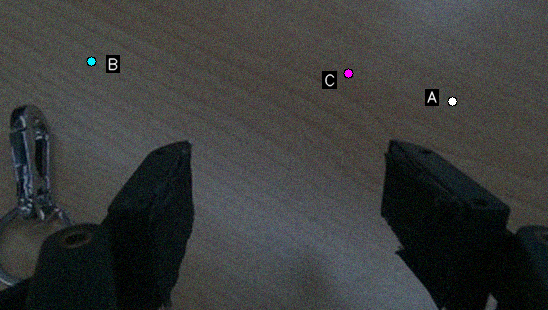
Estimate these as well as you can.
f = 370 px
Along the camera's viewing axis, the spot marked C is 0.188 m out.
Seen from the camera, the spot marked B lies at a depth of 0.173 m.
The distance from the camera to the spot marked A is 0.188 m.
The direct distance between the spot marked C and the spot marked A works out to 0.055 m.
